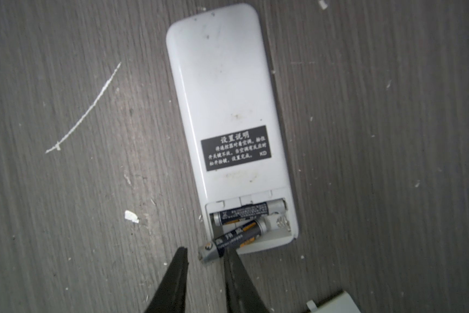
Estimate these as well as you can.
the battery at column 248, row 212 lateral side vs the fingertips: Right.
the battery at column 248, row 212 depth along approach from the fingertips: 0.02 m.
